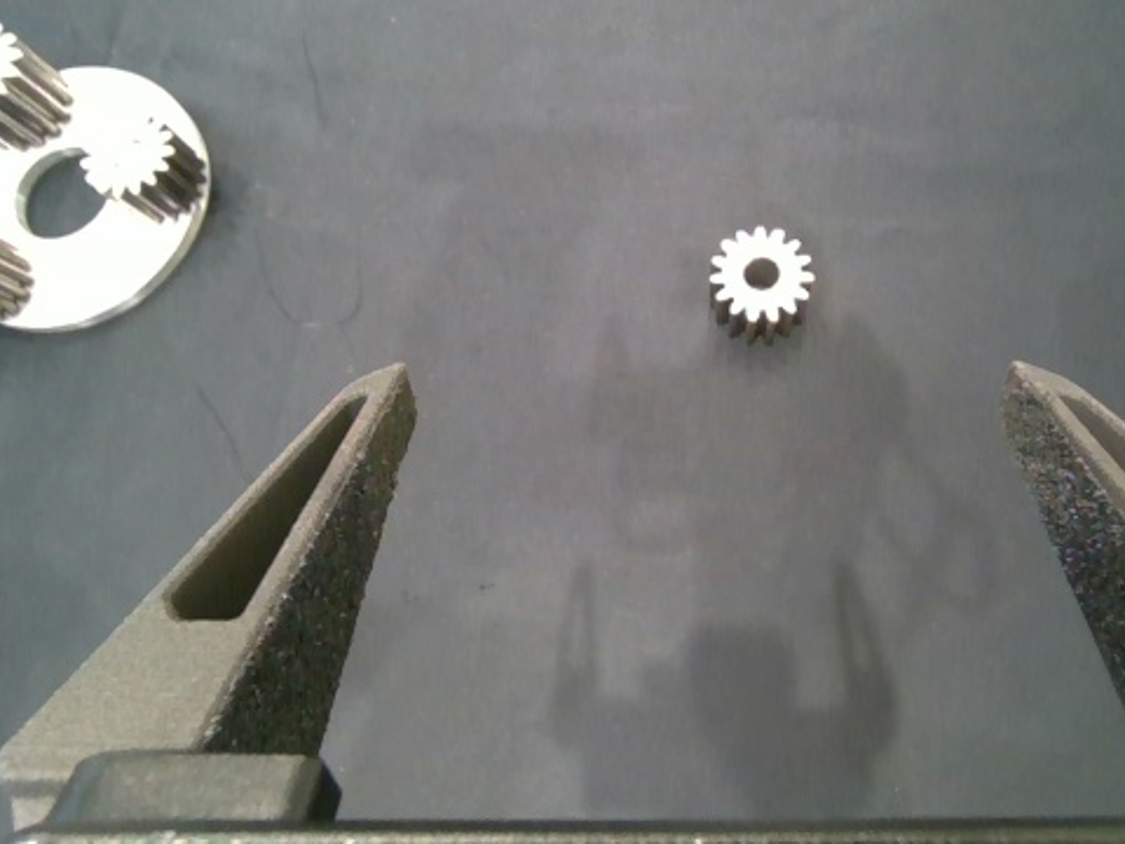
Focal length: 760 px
From the viewpoint of this photo, the smaller gear at x=758, y=282 is 13 inches away.
